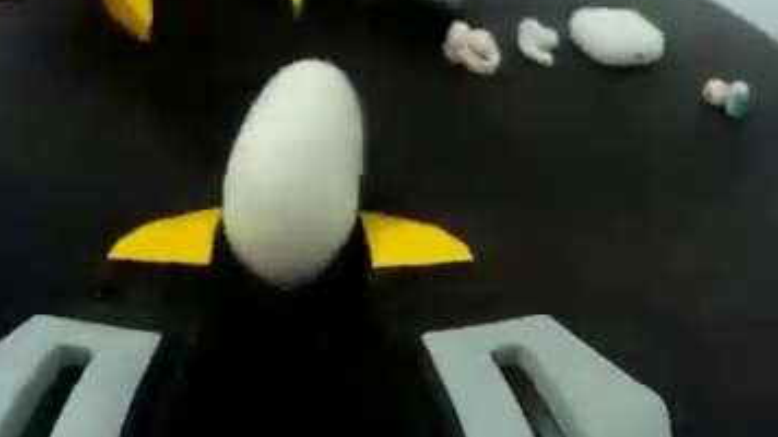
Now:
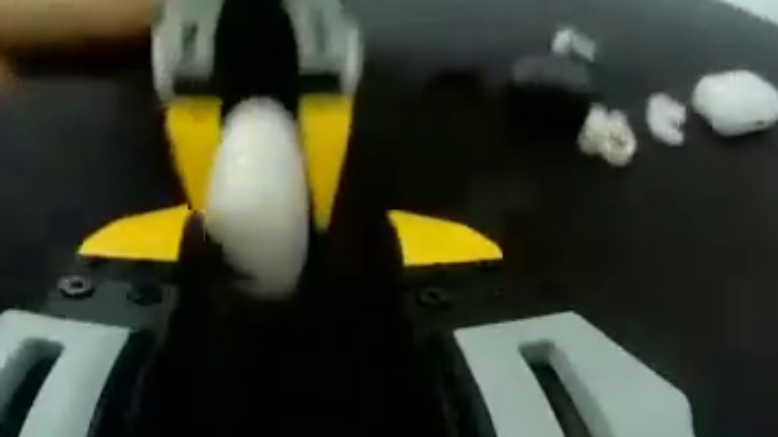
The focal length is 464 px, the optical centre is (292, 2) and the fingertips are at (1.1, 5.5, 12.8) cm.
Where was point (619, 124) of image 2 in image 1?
[483, 39]
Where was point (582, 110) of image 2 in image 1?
[446, 21]
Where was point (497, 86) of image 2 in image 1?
out of view
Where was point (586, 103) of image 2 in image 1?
[452, 17]
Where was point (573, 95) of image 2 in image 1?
[440, 8]
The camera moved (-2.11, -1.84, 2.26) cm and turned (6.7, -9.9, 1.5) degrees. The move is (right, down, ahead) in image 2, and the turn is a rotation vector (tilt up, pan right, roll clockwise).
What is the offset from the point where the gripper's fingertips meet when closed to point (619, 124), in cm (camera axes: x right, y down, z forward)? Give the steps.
Match in image 1: (483, 39)
Lens distortion: too large to triangulate
Estimated depth: about 17.0 cm
Right of the camera: about 15.1 cm
Down from the camera: about 5.6 cm
Offset = (right, down, depth) - fingertips = (15.1, 5.6, 17.0) - (1.1, 5.5, 12.8) = (14.0, 0.1, 4.2) cm
Between the fingers? no
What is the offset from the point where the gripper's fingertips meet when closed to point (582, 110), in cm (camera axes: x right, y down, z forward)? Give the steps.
Match in image 1: (446, 21)
Lens distortion: too large to triangulate
Estimated depth: about 19.4 cm
Right of the camera: about 14.4 cm
Down from the camera: about 5.4 cm
Offset = (right, down, depth) - fingertips = (14.4, 5.4, 19.4) - (1.1, 5.5, 12.8) = (13.3, -0.1, 6.6) cm
Between the fingers? no
